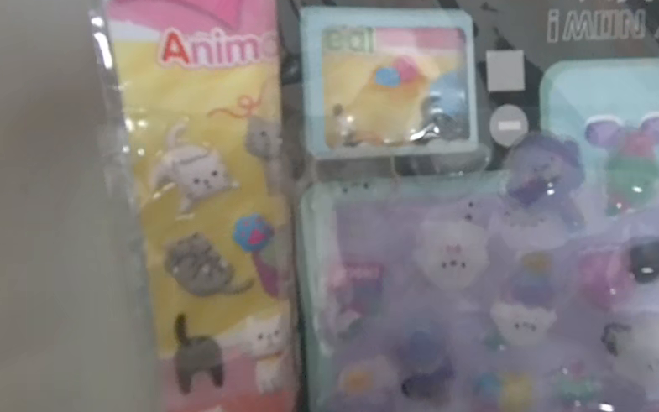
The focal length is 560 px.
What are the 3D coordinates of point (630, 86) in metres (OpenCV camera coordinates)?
(0.052, -0.019, 0.088)

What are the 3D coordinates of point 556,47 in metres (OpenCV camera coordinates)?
(0.038, -0.025, 0.089)

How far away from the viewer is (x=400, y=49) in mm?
92

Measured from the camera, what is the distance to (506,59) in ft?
0.297

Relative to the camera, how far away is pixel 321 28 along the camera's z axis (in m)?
0.093

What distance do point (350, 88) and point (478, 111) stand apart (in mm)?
22

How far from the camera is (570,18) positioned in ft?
0.287

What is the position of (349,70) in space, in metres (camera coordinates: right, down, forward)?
(0.004, -0.021, 0.094)

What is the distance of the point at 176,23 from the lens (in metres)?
0.096

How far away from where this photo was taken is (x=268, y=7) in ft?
0.308

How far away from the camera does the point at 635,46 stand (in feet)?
0.285

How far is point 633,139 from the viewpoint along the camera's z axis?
90 millimetres

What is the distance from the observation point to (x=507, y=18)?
0.292 ft
